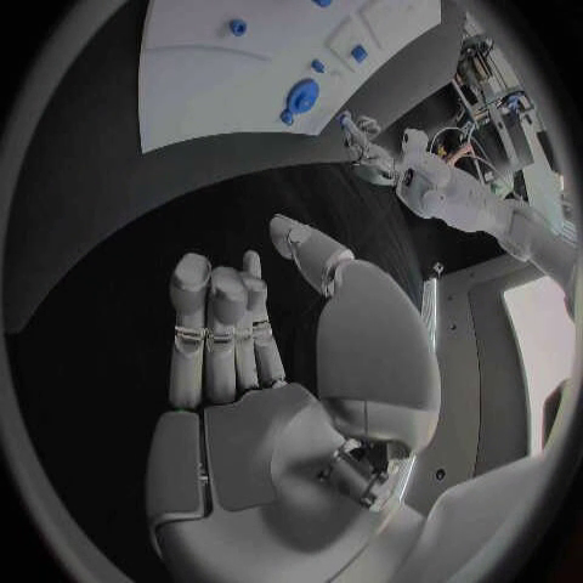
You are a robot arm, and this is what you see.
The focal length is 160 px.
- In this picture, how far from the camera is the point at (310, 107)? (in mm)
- It's roughly 207 mm from the lens.
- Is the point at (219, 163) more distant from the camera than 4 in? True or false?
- true
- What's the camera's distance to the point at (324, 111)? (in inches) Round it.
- About 10 in from the camera.
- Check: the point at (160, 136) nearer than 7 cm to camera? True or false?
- false
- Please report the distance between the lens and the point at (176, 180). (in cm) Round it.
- Its depth is about 20 cm.
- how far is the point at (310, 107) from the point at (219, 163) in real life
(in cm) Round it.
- roughly 17 cm
